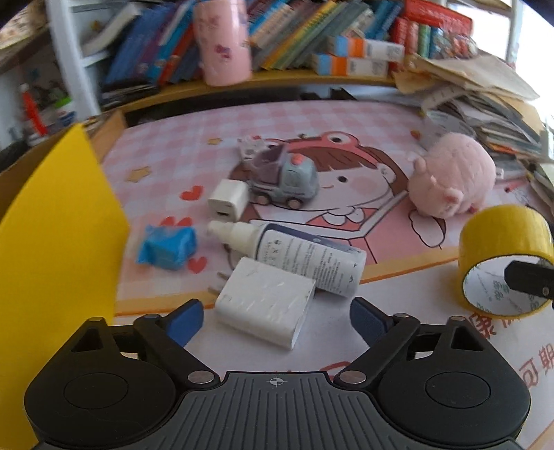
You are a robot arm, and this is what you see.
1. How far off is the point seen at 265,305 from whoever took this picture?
~14.3 cm
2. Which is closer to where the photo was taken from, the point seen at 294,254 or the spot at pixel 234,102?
the point seen at 294,254
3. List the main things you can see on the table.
White block, white and grey cylinder, grey knobbly object, small blue piece, fluffy pink ball, yellow cylindrical object, papers
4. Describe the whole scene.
A black gripper with two rounded grey tips reaches over a table with a pale, patterned surface, close to a small white block. Around it lie a white and grey cylinder, a grey knobbly object, a small blue piece, a fluffy pink ball and a yellow cylindrical object. Behind the table, a row of colourful books stands on a wooden shelf in front of bright windows.
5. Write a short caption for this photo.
Gripper reaching toward a cluttered tabletop
